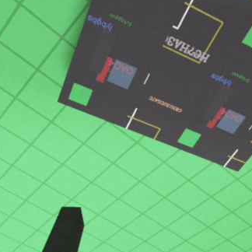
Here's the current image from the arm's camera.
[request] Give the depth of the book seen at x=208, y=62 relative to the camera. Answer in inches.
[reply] 6.2 inches.
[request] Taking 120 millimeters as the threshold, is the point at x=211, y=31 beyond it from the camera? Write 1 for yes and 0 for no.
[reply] 1
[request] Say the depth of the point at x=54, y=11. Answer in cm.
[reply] 16.6 centimeters.
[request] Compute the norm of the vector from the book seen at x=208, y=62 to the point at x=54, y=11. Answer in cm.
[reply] 8.5 centimeters.
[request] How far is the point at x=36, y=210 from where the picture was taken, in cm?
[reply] 25.5 centimeters.
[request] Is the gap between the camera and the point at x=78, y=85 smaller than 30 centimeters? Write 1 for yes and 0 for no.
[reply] 1
